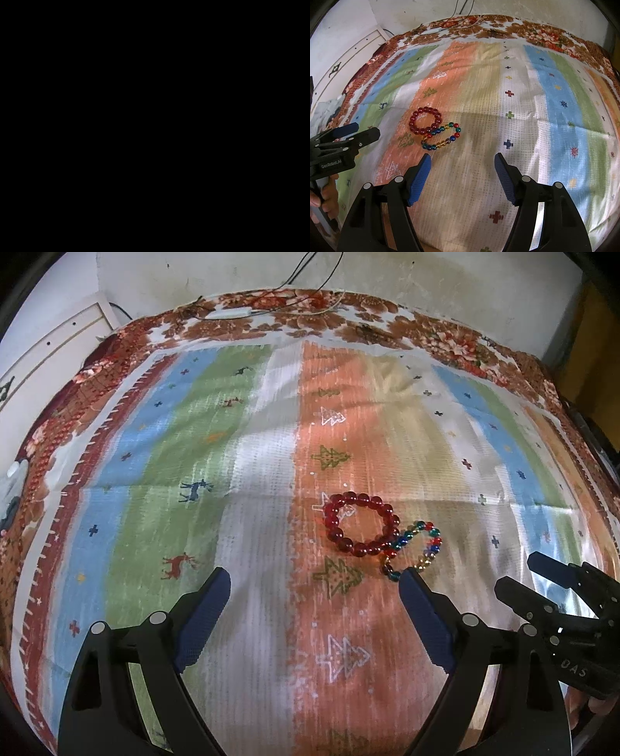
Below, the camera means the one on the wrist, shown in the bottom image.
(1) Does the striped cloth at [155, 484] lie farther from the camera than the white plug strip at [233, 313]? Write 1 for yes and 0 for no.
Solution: 0
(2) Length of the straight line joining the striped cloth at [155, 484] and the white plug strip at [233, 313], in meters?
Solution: Straight line: 0.651 meters.
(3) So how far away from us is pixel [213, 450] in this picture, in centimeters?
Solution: Estimated at 25.3 centimeters.
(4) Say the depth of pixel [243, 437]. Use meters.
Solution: Depth: 0.266 meters.
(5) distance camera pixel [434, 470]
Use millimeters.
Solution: Approximately 265 millimeters.
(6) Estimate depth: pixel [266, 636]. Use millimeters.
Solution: Pixel [266, 636] sits about 161 millimeters away.
